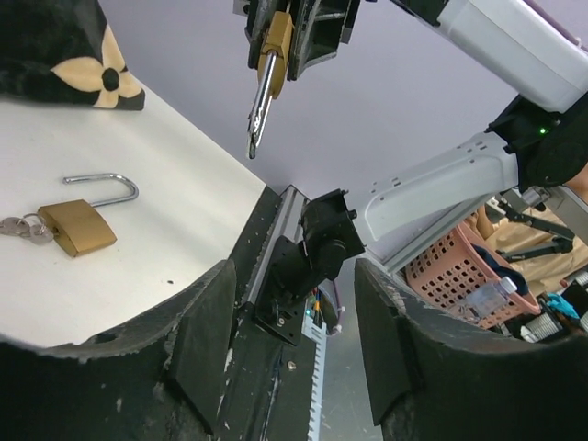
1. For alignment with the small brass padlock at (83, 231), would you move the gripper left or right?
Looks like left.
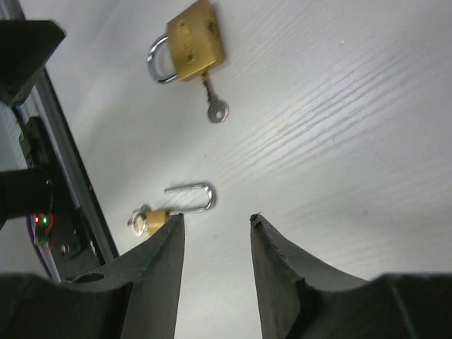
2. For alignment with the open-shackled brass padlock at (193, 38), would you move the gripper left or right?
Looks like left.
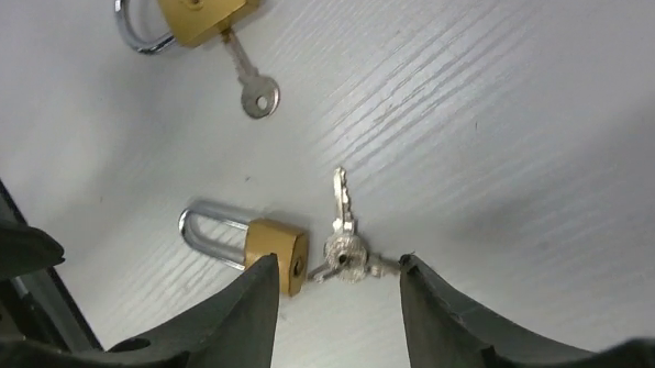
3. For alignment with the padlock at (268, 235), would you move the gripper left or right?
Looks like left.
